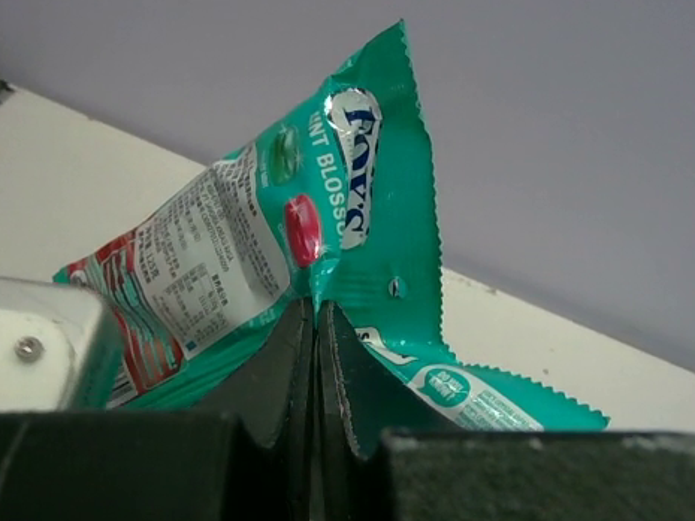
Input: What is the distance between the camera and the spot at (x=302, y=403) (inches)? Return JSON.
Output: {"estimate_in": 3.4}
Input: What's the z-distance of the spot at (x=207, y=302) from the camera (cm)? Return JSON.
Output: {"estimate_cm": 16.6}
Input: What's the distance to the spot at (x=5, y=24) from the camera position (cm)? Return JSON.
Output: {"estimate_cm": 64.6}
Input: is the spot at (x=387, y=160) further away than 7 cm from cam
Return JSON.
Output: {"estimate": true}
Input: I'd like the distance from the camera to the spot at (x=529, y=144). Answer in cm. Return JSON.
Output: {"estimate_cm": 67.4}
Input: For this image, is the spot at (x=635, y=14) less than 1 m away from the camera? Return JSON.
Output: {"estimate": true}
